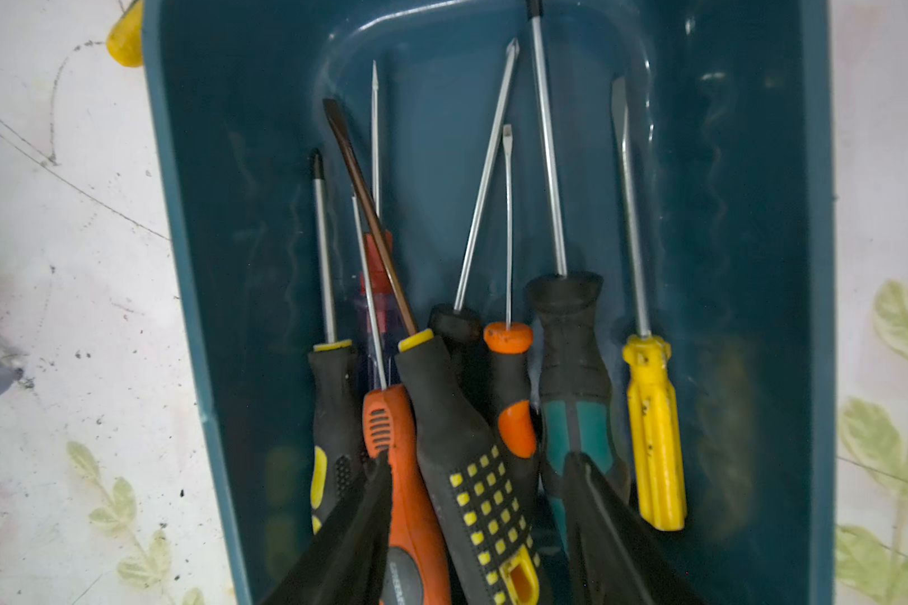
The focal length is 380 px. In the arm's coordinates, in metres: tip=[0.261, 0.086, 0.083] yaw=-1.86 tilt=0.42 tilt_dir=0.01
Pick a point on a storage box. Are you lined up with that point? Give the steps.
Storage box: pixel (756, 223)
Where the gripper would land: (492, 395)
Gap right in the image ≈ 0.075 m
Gap up in the image ≈ 0.061 m
Image right, in the arm's axes = (cos(yaw), sin(yaw)) = (cos(-1.86), sin(-1.86)) = (-0.285, -0.958)
Image up, in the arm's axes = (-sin(yaw), cos(yaw)) = (0.958, -0.285)
Move = gap right × image right + gap up × image up = 0.075 × (-0.285, -0.958) + 0.061 × (0.958, -0.285) = (0.037, -0.089) m
Target = tip + move = (0.261, 0.086) + (0.037, -0.089) = (0.298, -0.003) m
Distance to move = √(0.037² + (-0.089)²) = 0.096 m
Lined up (within 0.02 m)? 0.096 ≥ 0.02, so no
